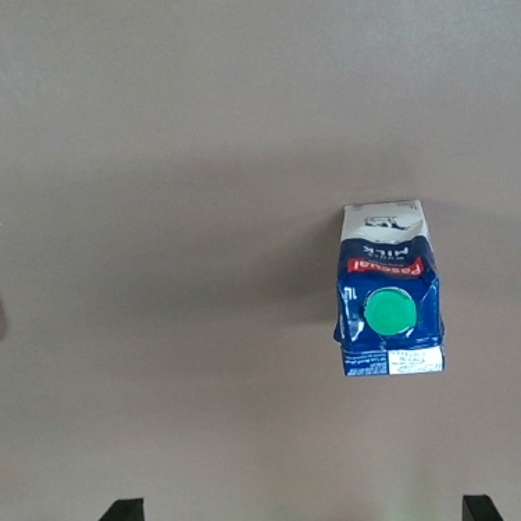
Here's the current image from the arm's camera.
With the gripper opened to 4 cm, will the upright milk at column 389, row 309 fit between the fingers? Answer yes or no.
No.
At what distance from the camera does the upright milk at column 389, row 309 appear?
36.6 cm.
